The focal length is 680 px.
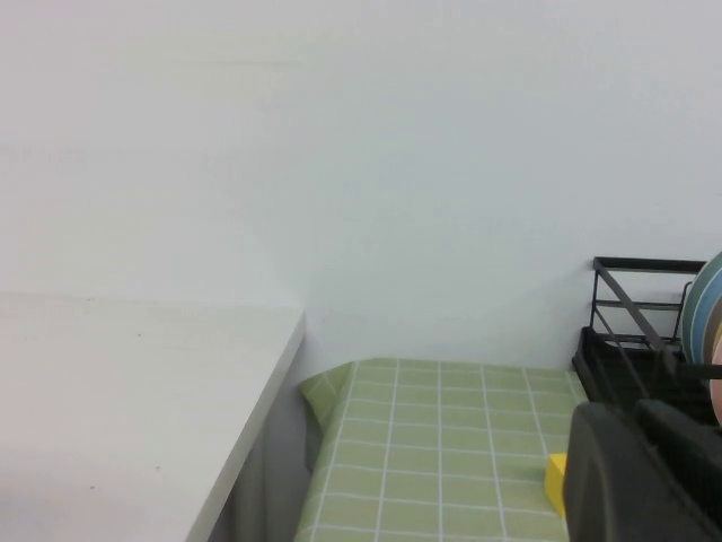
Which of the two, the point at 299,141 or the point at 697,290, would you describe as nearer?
the point at 697,290

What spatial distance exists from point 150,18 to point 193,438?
1.491 ft

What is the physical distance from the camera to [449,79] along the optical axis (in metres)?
0.72

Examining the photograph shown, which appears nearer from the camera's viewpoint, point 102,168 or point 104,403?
point 104,403

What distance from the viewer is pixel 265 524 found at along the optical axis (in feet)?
2.94

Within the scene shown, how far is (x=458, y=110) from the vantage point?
2.403 ft

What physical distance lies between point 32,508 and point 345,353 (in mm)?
424

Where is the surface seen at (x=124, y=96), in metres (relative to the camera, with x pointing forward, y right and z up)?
(0.771, -0.260, 0.206)

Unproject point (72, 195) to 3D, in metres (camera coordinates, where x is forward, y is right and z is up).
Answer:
(0.818, -0.338, 0.100)

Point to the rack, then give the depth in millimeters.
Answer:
(632, 306), 649 millimeters

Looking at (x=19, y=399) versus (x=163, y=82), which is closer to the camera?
(x=19, y=399)

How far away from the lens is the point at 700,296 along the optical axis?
64.5cm

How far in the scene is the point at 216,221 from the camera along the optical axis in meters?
0.81

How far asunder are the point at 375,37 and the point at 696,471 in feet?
2.26

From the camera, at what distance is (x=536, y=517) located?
21.66 inches

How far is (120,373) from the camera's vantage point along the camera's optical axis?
686mm

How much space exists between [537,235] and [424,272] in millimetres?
134

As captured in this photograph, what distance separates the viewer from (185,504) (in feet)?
1.62
